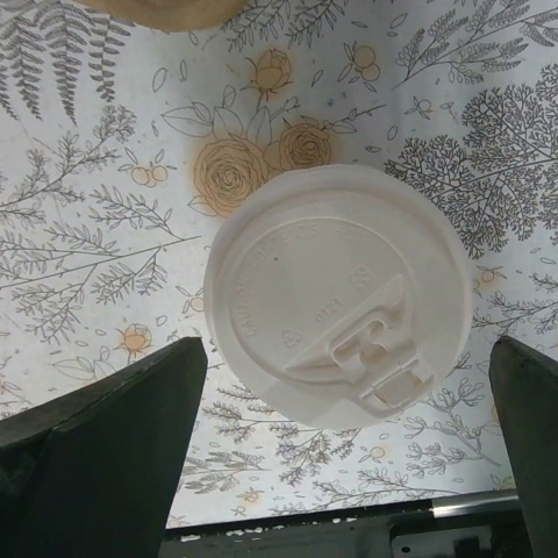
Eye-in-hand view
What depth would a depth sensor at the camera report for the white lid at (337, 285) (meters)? 0.155 metres
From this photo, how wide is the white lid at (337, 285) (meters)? 0.085 metres
